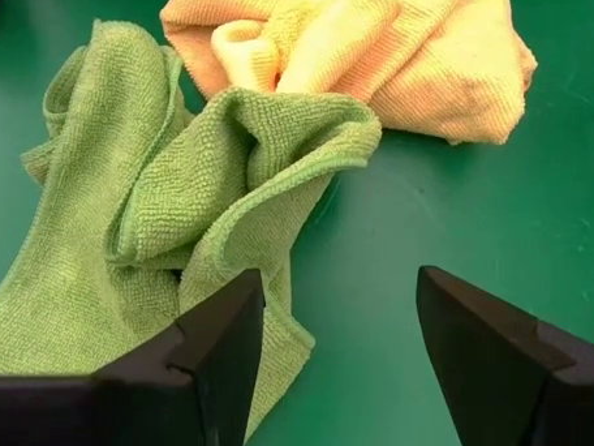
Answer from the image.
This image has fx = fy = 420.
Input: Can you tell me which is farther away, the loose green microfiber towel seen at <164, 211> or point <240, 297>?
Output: The loose green microfiber towel seen at <164, 211>
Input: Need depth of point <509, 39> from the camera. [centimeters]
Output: 20.5 centimeters
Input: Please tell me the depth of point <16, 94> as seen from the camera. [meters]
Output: 0.247 meters
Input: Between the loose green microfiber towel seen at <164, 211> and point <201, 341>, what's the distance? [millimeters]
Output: 97 millimeters
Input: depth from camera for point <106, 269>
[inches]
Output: 7.4 inches
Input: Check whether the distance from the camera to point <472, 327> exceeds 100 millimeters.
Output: No
